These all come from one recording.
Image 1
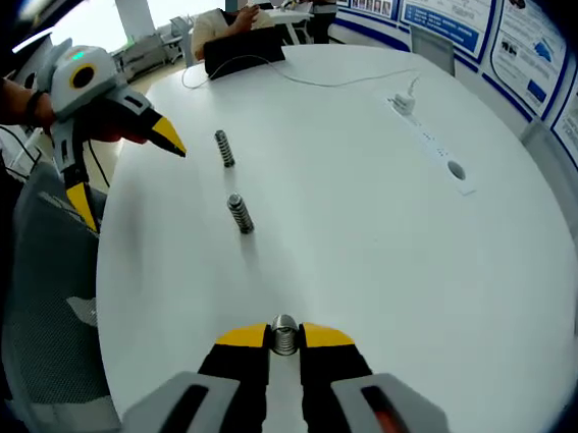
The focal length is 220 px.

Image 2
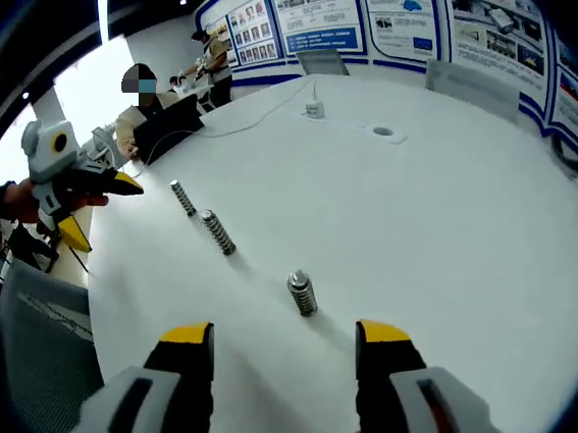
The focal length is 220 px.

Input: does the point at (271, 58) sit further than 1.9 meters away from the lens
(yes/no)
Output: yes
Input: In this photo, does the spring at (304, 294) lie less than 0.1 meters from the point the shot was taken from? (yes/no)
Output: no
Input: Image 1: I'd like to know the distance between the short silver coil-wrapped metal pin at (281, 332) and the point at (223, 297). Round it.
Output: about 0.12 meters
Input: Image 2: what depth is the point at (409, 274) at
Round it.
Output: about 0.17 meters
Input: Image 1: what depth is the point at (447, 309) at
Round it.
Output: about 0.18 meters
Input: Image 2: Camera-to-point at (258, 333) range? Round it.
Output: about 0.16 meters
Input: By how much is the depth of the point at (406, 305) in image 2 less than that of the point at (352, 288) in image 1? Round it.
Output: 0.05 meters
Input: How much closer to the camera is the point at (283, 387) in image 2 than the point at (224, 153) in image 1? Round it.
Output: 0.14 meters
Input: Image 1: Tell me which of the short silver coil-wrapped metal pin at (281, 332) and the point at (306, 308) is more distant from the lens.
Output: the point at (306, 308)
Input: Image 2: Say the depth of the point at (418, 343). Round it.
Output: about 0.13 meters
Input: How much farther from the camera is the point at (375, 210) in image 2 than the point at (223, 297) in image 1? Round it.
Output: 0.04 meters
